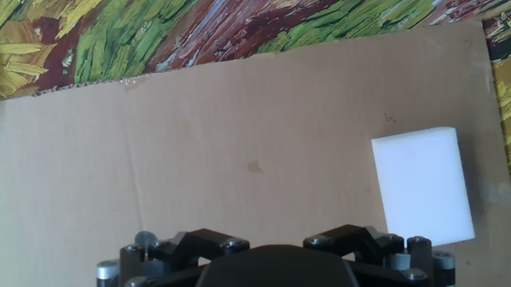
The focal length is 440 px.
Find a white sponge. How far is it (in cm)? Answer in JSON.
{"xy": [416, 156], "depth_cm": 38.6}
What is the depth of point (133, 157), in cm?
41.6
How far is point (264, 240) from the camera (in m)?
0.418
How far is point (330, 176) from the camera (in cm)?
41.9
